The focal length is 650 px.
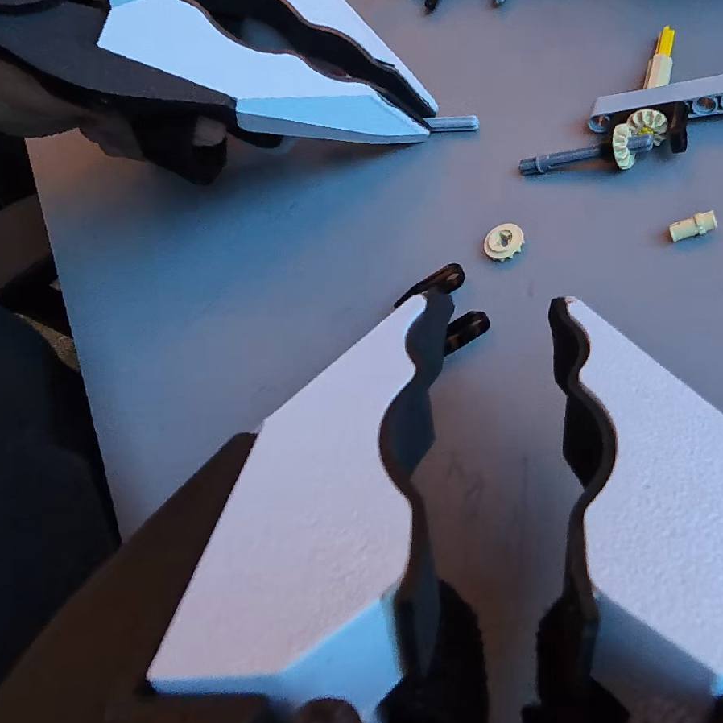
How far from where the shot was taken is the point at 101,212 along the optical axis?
33.5cm

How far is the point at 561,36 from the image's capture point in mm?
225

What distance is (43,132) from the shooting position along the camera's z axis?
296mm

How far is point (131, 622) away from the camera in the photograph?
0.075 m

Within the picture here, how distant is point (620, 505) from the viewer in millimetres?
76

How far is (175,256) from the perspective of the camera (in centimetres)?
28.8
